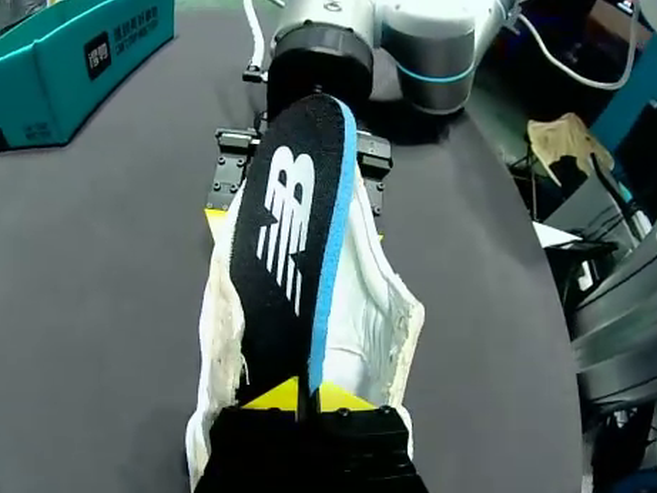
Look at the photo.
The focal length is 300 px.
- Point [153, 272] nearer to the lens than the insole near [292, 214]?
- no
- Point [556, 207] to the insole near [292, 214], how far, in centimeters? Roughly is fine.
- roughly 216 centimetres
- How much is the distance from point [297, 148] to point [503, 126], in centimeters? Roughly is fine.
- roughly 308 centimetres
